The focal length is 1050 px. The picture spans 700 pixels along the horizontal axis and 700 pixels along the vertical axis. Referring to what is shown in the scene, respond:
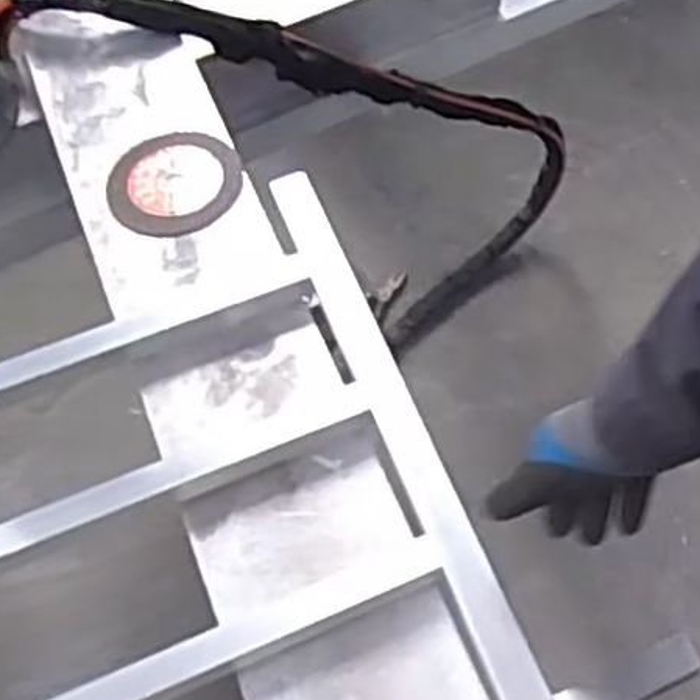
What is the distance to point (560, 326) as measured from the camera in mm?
1642

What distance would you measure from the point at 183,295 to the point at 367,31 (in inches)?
19.61

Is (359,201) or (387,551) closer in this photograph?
(387,551)

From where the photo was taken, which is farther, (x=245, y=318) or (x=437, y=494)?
(x=245, y=318)

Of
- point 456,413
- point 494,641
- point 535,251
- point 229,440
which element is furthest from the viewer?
point 535,251

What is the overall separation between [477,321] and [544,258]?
6.66 inches

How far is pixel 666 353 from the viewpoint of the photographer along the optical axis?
54.3 centimetres

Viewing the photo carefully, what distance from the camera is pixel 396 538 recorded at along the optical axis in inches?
29.16

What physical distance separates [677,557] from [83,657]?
797mm

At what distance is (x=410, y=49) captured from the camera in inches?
50.20

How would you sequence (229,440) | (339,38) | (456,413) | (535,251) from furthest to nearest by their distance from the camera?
(535,251) → (456,413) → (339,38) → (229,440)

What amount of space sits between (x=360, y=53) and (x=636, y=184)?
691 millimetres

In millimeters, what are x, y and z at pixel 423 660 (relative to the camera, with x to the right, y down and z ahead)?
(51, 211, 723)

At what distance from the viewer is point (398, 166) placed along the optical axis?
176.2cm

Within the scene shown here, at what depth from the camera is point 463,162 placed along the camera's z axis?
1783 millimetres

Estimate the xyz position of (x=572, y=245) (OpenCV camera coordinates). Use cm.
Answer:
(37.0, -17.4, 171.2)

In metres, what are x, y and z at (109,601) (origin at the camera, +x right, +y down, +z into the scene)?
(-0.310, 0.328, 1.440)

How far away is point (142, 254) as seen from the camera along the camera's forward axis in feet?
3.058

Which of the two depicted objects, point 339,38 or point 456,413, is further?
point 456,413

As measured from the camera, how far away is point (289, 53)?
1.120 meters

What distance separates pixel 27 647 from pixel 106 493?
0.729 m

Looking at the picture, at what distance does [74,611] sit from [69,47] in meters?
0.721

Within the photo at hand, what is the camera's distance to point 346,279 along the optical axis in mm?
836
